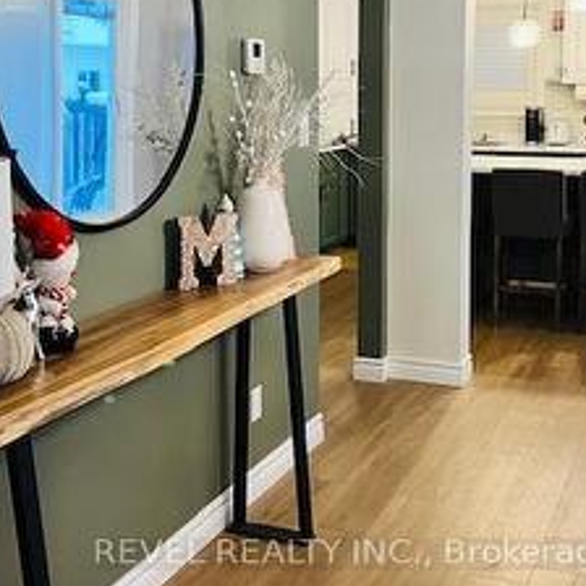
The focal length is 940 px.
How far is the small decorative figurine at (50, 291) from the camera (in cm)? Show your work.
Opposite edges: (38, 207), (68, 351)
Physical span ≈ 30.8 cm
Apparent span = √((68 − 38)² + (351 − 207)²) = 147 px
Depth = focal length × physical span / apparent span = 940 × 30.8 / 147 = 197.0 cm
